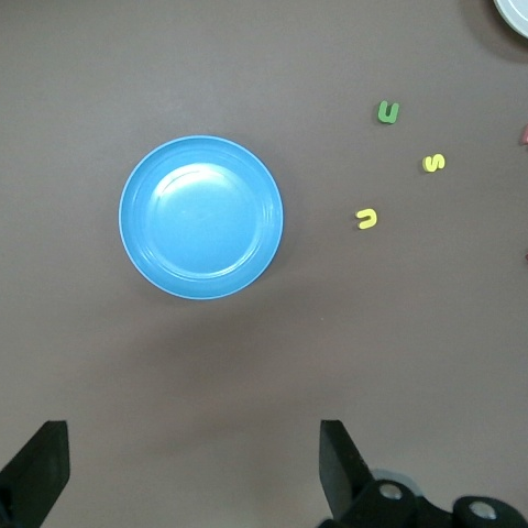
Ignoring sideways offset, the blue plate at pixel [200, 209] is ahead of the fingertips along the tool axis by 0.375m.
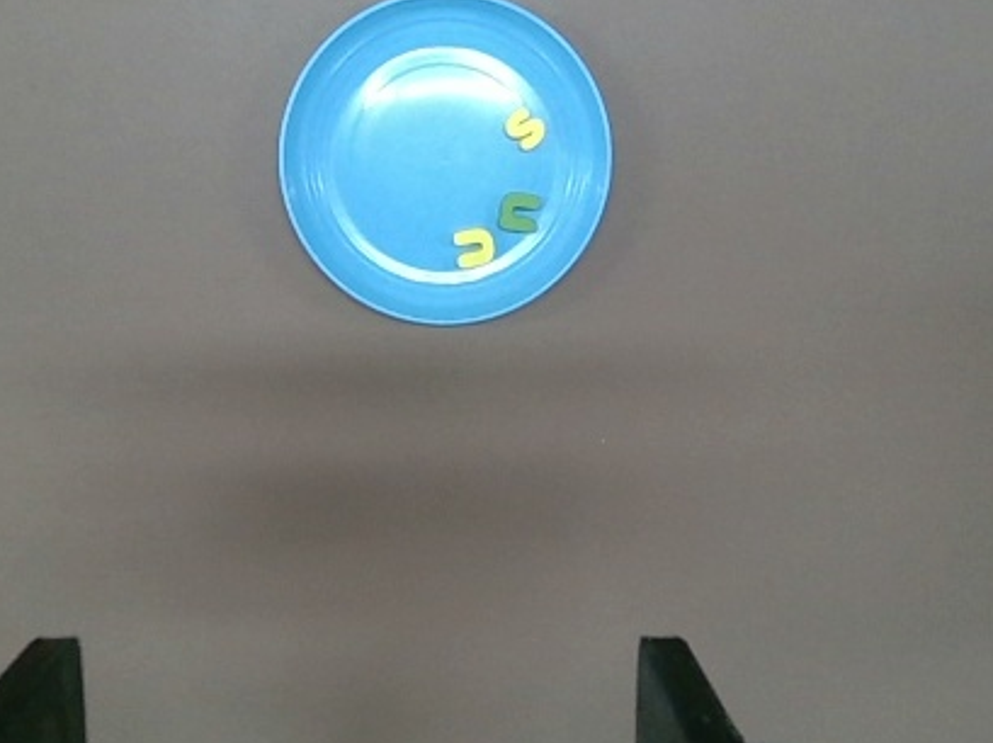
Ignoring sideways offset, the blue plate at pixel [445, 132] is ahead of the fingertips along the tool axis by 0.422m.
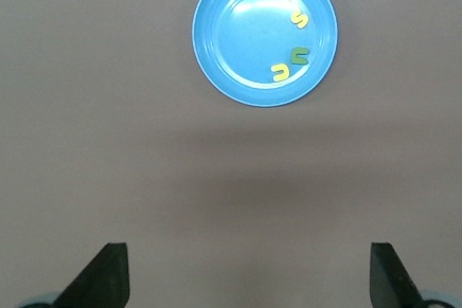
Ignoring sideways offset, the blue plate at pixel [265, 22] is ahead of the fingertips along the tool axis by 0.421m.
